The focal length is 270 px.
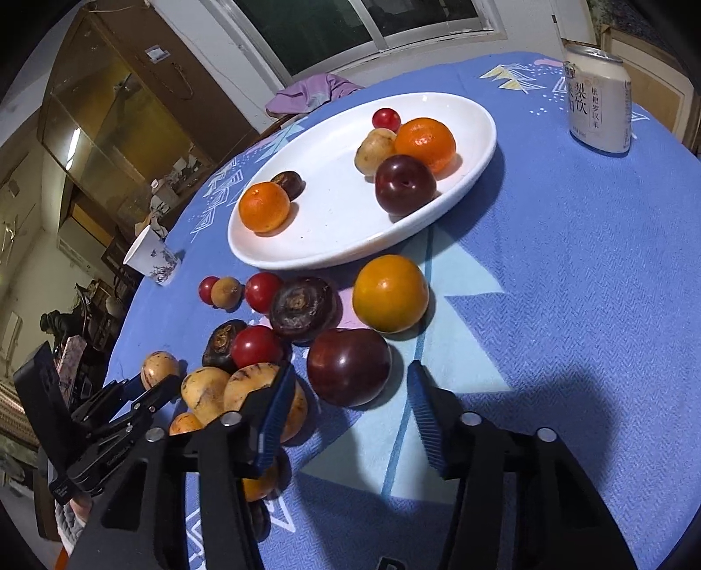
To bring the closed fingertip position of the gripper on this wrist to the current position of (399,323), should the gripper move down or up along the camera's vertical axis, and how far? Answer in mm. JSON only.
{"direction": "up", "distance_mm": 25}

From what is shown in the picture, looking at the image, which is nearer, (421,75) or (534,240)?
(534,240)

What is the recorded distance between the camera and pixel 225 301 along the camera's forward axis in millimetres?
213

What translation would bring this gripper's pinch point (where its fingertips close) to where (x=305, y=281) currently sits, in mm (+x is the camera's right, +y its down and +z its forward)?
(-30, -47, 35)

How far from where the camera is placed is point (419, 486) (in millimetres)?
95

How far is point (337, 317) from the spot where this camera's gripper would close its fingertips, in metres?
0.045

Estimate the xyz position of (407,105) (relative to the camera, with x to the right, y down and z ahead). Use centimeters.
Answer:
(6.1, -21.8, 24.1)

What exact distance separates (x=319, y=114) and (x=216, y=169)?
0.822m

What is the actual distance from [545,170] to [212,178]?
0.691 m

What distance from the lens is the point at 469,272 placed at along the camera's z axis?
140 mm

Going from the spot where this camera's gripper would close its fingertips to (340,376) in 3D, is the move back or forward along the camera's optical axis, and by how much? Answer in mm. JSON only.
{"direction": "back", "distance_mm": 21}

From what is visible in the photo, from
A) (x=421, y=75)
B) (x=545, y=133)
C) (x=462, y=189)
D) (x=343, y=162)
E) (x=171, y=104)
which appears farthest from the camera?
(x=171, y=104)

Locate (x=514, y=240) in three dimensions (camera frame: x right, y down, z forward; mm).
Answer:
(95, -34, 136)

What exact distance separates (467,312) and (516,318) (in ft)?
0.086

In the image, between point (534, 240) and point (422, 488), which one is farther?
point (534, 240)

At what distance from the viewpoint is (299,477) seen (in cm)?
12.1

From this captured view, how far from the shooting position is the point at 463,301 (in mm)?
134

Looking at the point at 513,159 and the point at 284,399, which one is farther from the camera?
the point at 513,159

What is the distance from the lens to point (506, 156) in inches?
6.77

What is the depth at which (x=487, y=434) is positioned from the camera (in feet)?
0.207

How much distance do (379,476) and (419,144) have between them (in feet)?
0.654

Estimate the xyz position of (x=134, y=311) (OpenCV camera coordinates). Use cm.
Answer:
(-40.6, 2.4, 38.0)

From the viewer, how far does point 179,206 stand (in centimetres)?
105.9

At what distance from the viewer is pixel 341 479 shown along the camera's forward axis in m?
0.112

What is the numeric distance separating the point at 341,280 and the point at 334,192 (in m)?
0.102

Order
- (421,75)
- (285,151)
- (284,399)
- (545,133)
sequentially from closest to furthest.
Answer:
(284,399) → (545,133) → (285,151) → (421,75)

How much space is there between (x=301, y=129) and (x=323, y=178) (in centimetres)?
25.2
